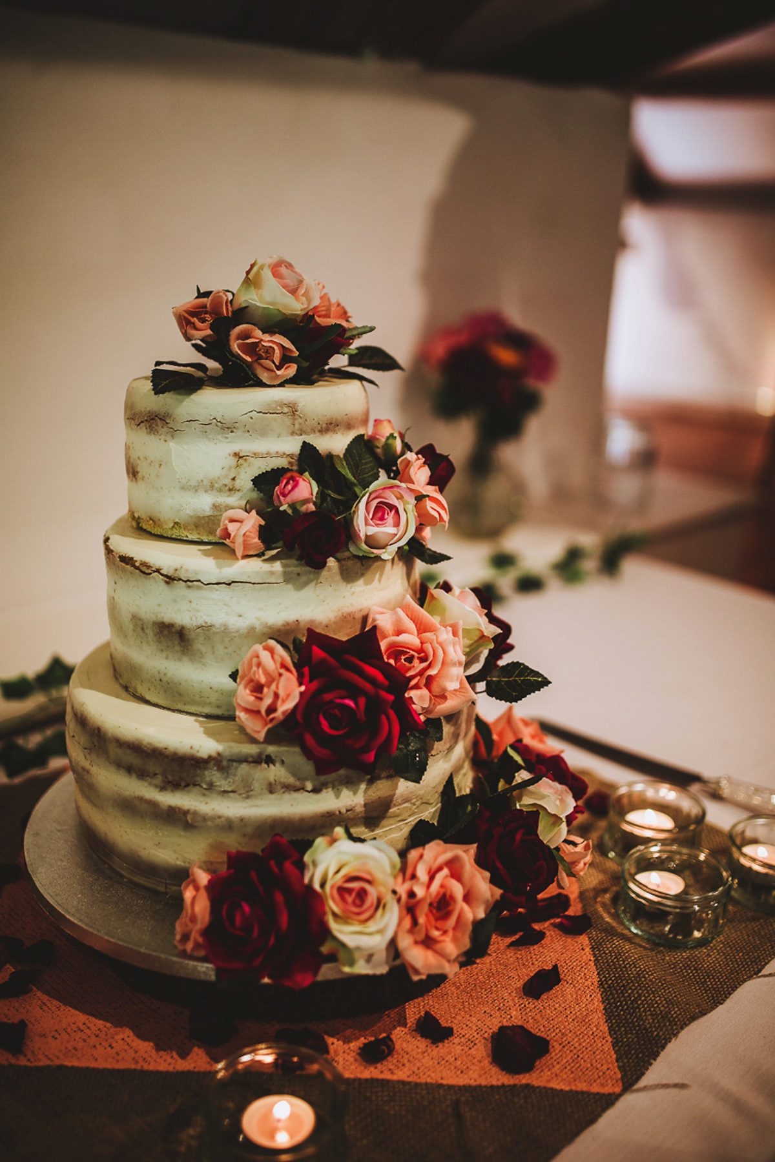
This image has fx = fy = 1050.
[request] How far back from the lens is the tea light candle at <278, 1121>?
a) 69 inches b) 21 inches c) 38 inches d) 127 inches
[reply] b
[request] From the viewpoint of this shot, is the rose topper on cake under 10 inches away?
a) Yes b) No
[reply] b
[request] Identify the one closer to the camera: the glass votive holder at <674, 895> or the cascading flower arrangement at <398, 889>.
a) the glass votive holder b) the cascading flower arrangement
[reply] b
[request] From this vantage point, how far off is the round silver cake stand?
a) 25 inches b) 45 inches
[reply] a
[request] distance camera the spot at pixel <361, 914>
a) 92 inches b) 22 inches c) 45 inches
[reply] b
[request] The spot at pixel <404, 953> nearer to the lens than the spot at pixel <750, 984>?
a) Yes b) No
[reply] a
